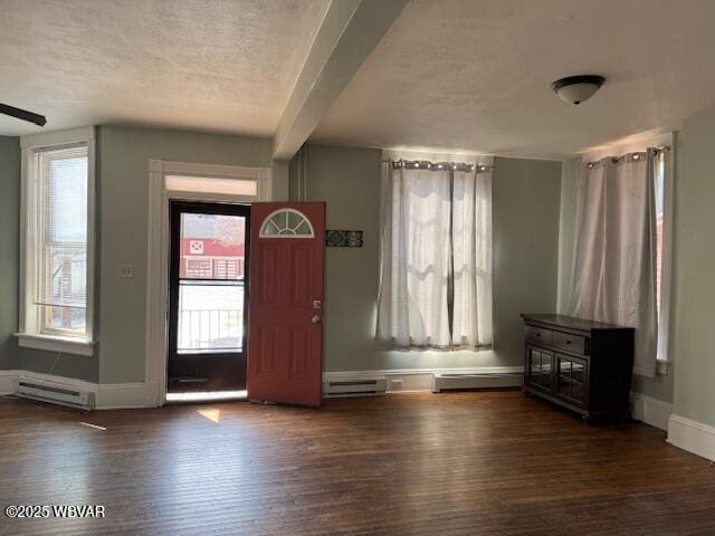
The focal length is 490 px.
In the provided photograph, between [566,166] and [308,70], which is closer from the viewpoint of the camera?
[308,70]

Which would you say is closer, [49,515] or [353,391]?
[49,515]

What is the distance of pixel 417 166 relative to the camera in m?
5.22

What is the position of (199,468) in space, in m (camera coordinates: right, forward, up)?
(-1.05, 3.27, -1.33)

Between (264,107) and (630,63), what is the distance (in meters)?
2.53

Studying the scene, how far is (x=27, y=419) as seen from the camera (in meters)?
4.18

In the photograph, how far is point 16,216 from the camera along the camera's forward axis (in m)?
4.96

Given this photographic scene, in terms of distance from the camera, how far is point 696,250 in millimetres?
3854

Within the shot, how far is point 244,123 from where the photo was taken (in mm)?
4332

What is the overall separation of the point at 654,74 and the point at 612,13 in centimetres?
95

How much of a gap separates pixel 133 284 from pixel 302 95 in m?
2.58

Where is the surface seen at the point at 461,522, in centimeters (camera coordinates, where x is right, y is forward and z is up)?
(57, 269, -138)

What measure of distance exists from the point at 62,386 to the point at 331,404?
2.55m

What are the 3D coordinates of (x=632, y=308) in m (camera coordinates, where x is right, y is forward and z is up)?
(2.52, 4.53, -0.37)

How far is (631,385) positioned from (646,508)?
199 cm

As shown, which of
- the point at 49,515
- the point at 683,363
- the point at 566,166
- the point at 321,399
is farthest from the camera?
the point at 566,166

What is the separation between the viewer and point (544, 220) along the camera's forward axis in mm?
5660

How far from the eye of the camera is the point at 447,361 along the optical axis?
545 centimetres

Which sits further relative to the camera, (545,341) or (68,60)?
(545,341)

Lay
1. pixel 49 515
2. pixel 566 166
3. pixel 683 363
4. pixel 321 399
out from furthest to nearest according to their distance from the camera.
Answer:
pixel 566 166 > pixel 321 399 > pixel 683 363 > pixel 49 515

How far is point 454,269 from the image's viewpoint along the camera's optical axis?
17.4 ft

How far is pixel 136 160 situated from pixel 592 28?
385 centimetres

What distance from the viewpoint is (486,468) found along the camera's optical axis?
3396mm
